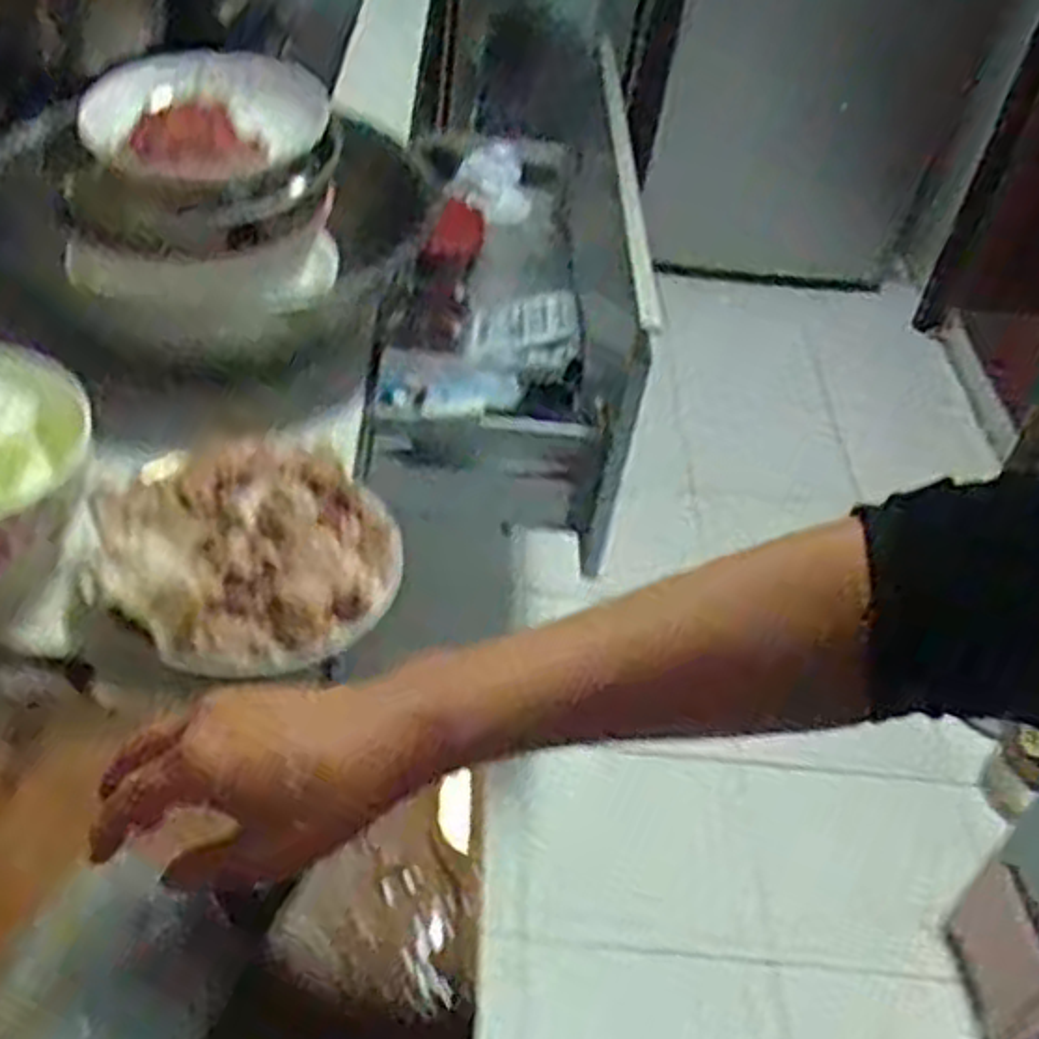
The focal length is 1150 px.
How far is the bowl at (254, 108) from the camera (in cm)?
85.0
